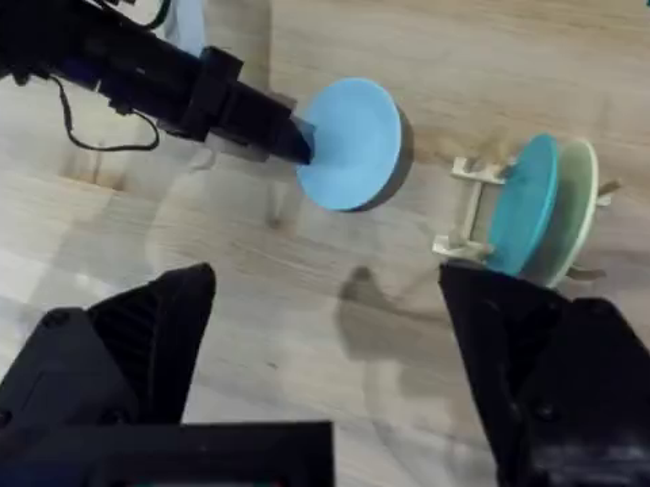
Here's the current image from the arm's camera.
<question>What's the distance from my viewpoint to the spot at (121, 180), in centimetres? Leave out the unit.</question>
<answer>49.9</answer>
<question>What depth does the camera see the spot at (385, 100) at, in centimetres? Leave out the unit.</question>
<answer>41.2</answer>
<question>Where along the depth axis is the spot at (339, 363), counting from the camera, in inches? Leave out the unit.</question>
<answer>17.4</answer>
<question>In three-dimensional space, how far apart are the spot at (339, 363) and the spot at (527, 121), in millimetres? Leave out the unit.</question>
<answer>268</answer>
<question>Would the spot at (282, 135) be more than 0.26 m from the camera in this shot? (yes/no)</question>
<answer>yes</answer>
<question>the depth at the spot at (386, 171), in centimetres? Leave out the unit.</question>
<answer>41.6</answer>
